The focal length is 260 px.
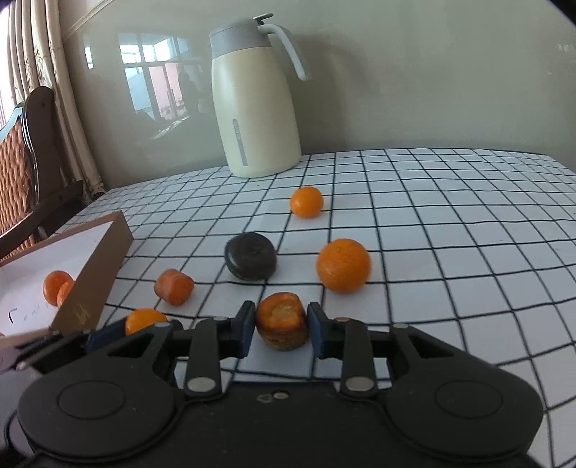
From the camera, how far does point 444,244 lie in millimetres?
211

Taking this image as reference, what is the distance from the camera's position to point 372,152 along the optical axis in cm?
45.6

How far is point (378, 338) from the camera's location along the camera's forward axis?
0.087 m

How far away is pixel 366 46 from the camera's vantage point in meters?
0.387

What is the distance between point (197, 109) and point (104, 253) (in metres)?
0.414

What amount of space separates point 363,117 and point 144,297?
481 millimetres

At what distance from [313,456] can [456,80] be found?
1.967 ft

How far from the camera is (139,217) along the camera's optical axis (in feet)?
1.323

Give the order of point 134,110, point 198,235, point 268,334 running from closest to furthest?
point 268,334
point 198,235
point 134,110

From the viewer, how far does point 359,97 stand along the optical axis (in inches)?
17.63

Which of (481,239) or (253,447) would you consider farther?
(481,239)

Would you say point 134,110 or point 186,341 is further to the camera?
point 134,110

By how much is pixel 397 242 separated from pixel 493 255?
94 mm

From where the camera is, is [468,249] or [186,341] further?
[468,249]

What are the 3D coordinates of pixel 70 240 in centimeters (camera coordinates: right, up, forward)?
(-31.7, 0.6, 31.0)

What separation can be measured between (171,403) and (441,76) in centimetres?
59.4

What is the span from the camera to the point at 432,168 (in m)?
0.357

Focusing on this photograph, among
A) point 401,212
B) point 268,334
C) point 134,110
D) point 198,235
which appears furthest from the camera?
point 134,110

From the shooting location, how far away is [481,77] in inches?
13.74

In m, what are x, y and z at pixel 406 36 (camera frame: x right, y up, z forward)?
(0.238, 0.394, 0.354)

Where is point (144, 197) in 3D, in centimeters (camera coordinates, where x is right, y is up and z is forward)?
(-28.3, 9.6, 49.7)

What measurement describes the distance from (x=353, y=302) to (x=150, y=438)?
0.164 meters

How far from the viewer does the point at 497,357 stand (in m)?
0.112
